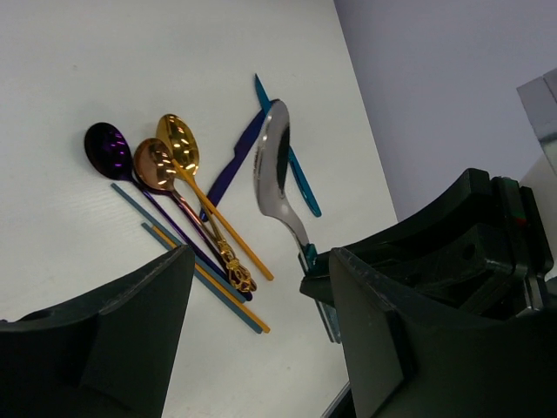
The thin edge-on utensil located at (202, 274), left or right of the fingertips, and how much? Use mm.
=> Probably 70 mm to the left.
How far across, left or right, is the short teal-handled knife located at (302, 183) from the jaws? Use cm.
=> Just about 4.3 cm to the right.
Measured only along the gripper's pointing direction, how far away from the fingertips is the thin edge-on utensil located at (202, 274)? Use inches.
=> 3.7 in or so.
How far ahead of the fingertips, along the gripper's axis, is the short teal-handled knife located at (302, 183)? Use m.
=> Close to 0.255 m.
